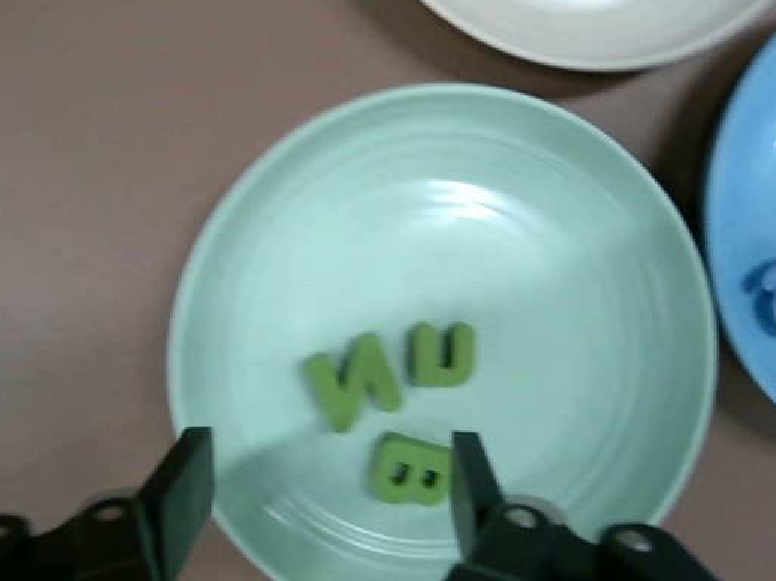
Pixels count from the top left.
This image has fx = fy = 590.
end effector lateral offset to the green plate at (442, 206) ... 4 centimetres to the right
forward distance from the jaw tips along the gripper's pointing direction to the green plate at (442, 206) ... 7 centimetres
the green letter at (368, 369) left/right from fingers ... 1 centimetre to the right
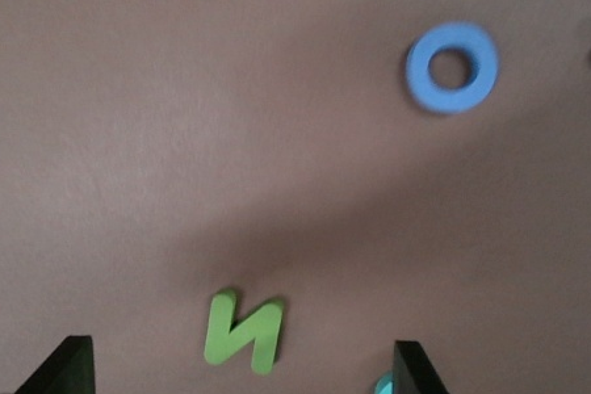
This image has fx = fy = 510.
forward distance from the jaw tips along the gripper's pointing direction to the green letter at (262, 327) ... 5 centimetres
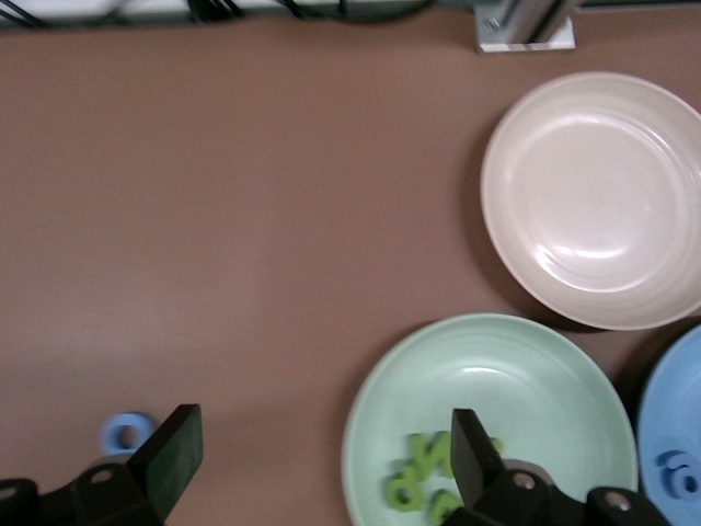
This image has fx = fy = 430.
forward distance from the jaw tips along the gripper's pointing direction to the green plate at (551, 411) ... 13 centimetres
